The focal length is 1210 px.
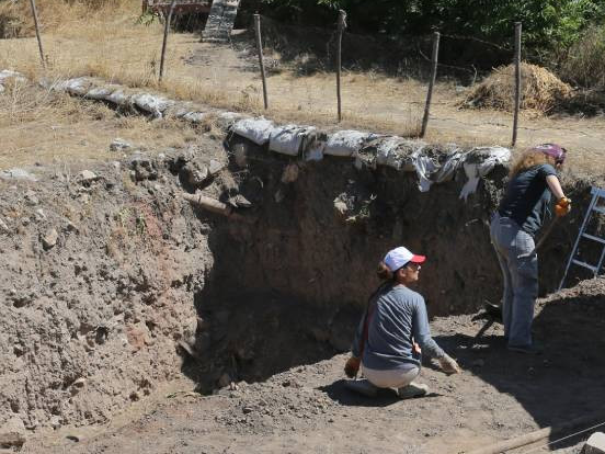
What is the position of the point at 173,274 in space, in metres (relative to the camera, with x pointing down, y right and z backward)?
(0.53, -1.42, -13.50)

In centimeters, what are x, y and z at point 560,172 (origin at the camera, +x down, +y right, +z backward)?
(-54, 256, -1185)

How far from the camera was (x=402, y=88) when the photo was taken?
16.8m

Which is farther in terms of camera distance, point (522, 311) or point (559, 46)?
point (559, 46)

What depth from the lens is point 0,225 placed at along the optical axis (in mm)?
11817

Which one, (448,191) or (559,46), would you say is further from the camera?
(559,46)

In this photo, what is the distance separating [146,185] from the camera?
13.5 metres

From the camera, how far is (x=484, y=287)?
1240 cm

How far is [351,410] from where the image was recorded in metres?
8.76

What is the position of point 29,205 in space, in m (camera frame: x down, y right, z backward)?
(-0.21, -2.72, -12.20)

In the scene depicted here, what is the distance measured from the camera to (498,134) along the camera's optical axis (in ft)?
45.3

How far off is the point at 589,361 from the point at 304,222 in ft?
17.6

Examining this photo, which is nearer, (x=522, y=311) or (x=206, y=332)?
(x=522, y=311)

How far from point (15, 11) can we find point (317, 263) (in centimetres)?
1187

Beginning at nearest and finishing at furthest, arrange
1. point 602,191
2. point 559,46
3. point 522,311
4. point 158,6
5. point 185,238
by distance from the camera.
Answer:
point 522,311, point 602,191, point 185,238, point 559,46, point 158,6

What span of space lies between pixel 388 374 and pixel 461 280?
4193mm

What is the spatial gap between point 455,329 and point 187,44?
36.6ft

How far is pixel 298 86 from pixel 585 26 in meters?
4.08

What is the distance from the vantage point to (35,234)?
1209 cm

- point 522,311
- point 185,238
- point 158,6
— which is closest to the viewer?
point 522,311

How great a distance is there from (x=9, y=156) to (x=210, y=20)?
7.69m

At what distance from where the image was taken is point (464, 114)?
49.4ft

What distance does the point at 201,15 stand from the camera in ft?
70.5
